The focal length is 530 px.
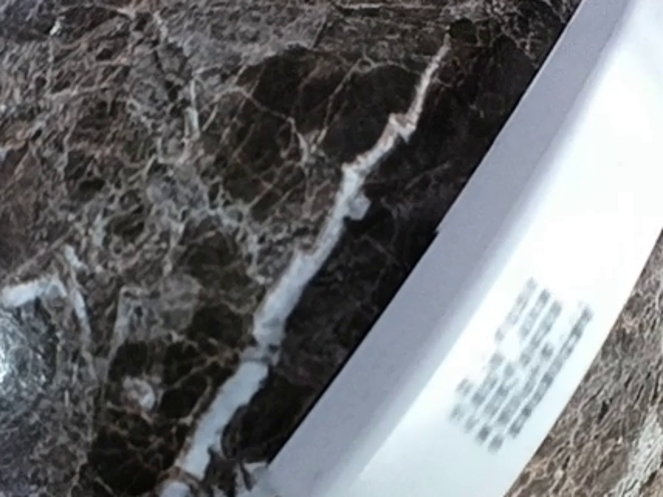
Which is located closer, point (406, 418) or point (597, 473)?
point (406, 418)

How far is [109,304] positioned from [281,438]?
38 millimetres

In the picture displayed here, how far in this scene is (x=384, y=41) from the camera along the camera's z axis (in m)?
0.093

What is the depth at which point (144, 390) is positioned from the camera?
0.083 m

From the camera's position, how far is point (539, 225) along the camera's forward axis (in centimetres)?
7.3

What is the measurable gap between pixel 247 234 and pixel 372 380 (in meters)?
0.032

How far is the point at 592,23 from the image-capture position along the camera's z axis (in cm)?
9.0

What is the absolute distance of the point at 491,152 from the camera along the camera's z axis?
95mm

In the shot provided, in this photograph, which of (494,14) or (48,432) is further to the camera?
(494,14)

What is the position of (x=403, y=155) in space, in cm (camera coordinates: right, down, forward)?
(1.3, -1.7, 9.5)

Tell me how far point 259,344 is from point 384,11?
0.213ft

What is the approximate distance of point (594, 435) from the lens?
0.111 meters

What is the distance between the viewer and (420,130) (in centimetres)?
9.6

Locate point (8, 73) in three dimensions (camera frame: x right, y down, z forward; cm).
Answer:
(-5.3, -3.1, 7.5)

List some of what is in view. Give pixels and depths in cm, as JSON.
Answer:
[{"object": "printed label", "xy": [521, 361], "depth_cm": 7.3}]

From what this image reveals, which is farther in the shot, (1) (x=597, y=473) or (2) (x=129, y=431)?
(1) (x=597, y=473)

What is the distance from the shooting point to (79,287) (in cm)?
7.9

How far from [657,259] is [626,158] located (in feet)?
0.167
